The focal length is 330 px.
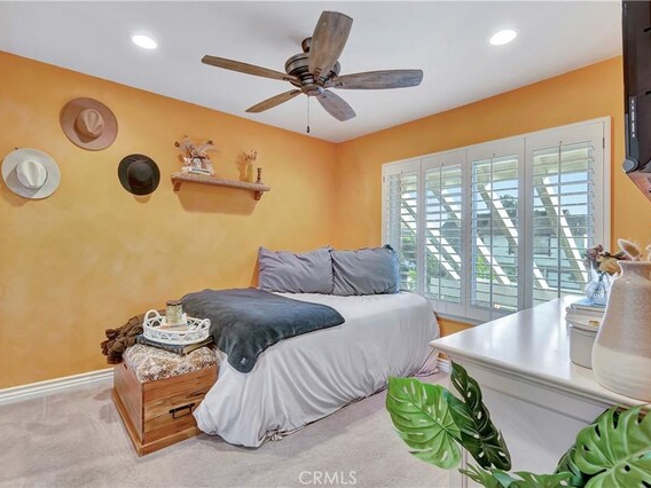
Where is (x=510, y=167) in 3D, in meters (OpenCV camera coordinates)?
(1.55, -0.64, 2.81)

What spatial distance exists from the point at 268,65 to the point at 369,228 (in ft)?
7.17

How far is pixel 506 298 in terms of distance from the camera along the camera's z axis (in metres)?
2.81

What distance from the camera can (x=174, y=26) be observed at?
2021 mm

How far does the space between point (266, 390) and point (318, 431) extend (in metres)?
0.47

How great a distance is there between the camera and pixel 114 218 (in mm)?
2774

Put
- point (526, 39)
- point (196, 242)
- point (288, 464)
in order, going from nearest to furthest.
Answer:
point (288, 464) → point (526, 39) → point (196, 242)

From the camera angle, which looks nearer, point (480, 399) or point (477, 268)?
point (480, 399)

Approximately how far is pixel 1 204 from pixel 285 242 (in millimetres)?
2486

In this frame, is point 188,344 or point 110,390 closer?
point 188,344

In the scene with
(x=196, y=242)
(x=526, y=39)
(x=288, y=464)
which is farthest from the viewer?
(x=196, y=242)

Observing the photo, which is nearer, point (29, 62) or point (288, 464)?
point (288, 464)

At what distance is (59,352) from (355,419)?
2.31m

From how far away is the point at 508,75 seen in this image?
260cm

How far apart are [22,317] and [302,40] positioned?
9.17ft

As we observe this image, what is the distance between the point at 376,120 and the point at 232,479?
334 cm

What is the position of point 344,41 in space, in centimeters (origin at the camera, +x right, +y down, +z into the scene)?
(9, -99, 162)

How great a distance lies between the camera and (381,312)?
275cm

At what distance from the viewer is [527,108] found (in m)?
2.77

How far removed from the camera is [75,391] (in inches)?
101

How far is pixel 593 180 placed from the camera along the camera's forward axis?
239 centimetres

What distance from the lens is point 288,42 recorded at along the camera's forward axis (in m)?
2.18

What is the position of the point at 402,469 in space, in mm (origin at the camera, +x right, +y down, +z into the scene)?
(414, 1207, 1785)
